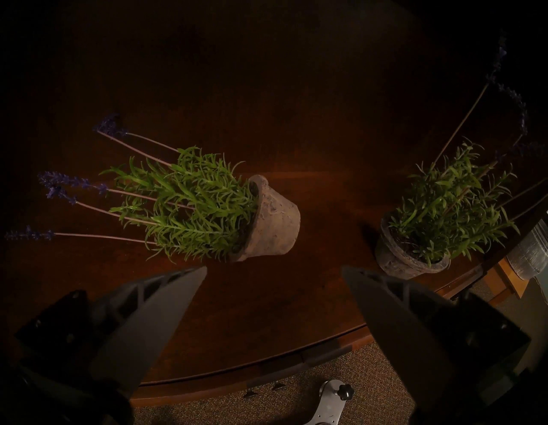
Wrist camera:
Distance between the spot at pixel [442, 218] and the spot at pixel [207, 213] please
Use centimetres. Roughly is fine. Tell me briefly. Looks like 24 centimeters.
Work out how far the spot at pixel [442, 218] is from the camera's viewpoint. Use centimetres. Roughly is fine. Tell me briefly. About 20 centimeters.
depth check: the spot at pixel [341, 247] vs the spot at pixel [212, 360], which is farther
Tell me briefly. The spot at pixel [341, 247], by depth.
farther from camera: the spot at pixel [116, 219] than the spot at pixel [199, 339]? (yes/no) Yes.
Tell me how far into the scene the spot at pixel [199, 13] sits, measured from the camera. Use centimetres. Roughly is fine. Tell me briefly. 18 centimeters from the camera.
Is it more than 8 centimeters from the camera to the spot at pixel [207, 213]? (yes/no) Yes.
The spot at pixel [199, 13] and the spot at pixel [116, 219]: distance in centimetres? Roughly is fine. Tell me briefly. That's roughly 27 centimeters.
